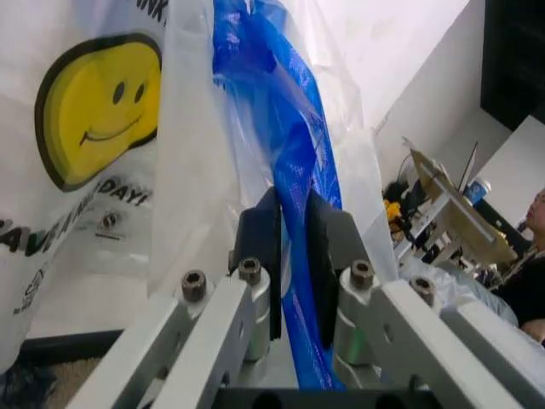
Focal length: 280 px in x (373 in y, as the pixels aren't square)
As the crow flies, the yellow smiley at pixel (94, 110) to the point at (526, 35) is 575.5 cm.
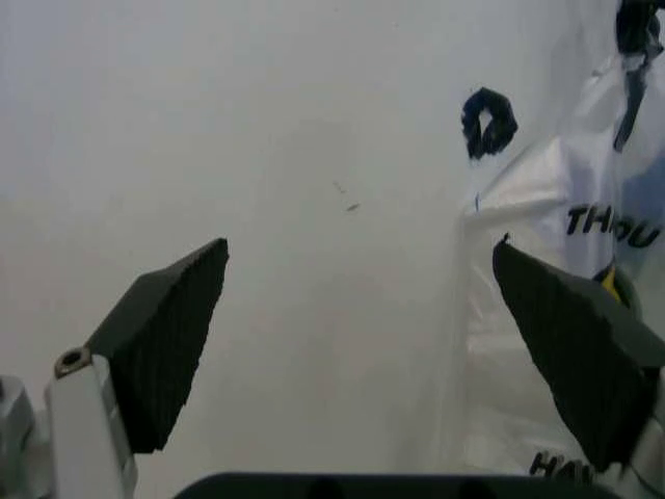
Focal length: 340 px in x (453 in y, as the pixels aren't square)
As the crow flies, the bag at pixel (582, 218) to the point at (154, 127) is 38.7 cm.
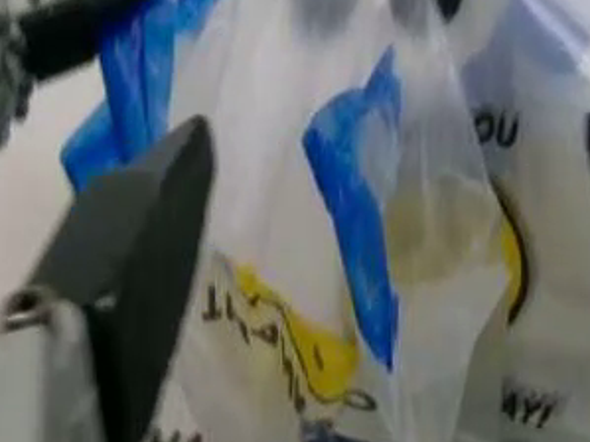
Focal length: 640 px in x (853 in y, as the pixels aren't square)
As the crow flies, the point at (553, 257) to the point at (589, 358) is 5.8 cm.
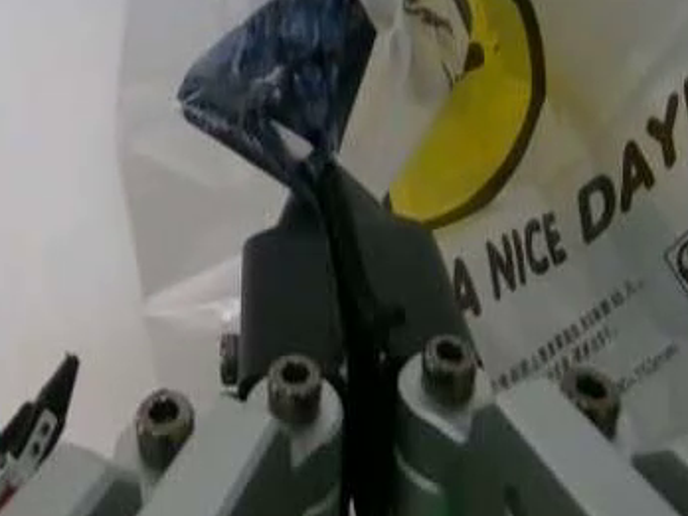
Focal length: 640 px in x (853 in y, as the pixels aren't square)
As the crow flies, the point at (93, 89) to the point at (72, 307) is 21.6 cm.
